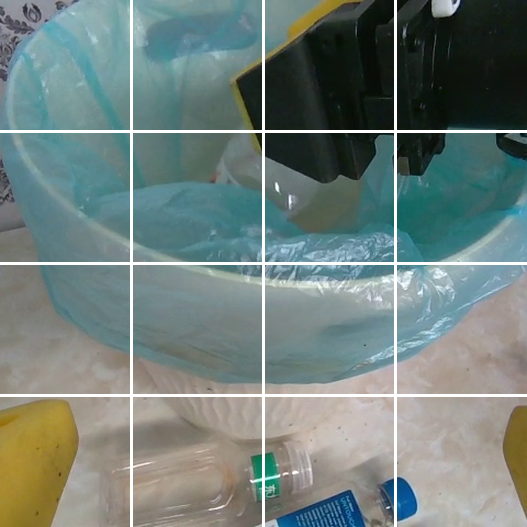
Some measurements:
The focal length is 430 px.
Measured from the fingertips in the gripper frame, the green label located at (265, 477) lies 1.9 cm left, 22.7 cm down and 16.3 cm forward.
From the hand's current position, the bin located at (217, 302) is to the left.
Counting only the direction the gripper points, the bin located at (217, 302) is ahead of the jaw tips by 6.0 cm.
